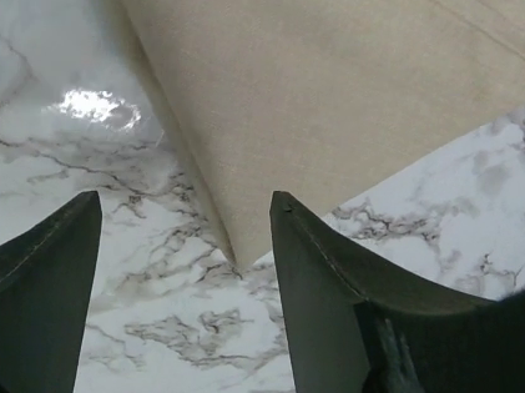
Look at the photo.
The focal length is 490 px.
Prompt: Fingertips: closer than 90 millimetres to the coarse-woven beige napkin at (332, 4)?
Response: Nope

